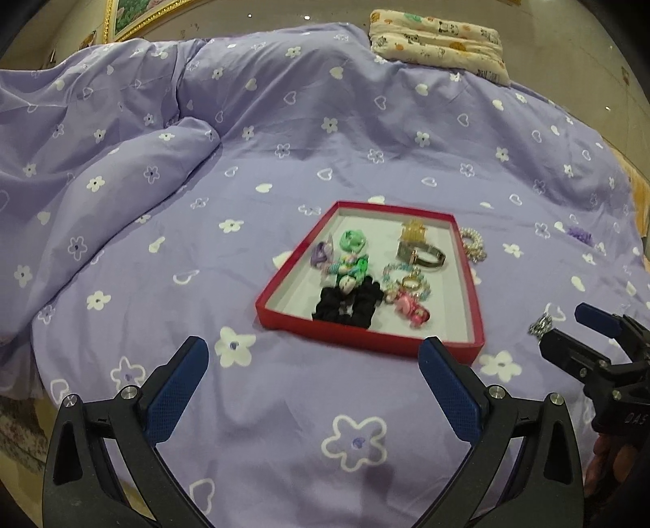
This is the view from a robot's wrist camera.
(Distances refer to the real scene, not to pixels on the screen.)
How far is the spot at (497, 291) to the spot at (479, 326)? about 11.2 centimeters
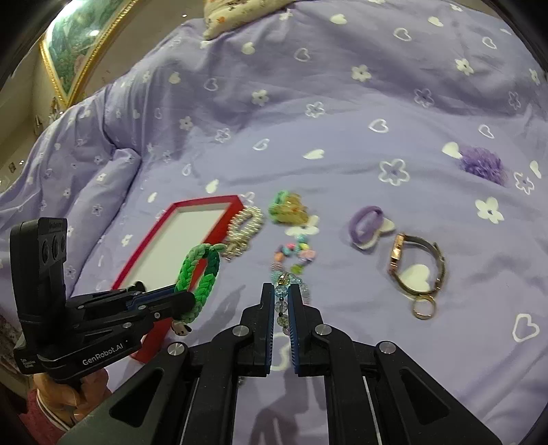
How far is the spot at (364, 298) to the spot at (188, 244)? about 29.3 centimeters
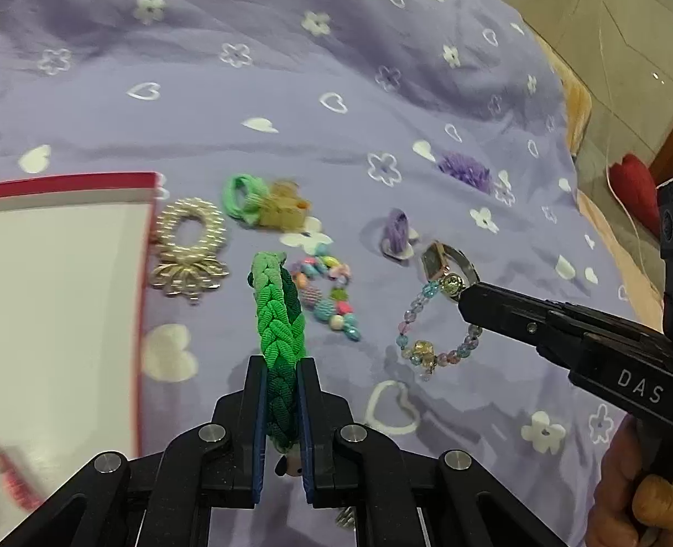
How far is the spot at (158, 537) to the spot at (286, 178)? about 29.6 centimeters
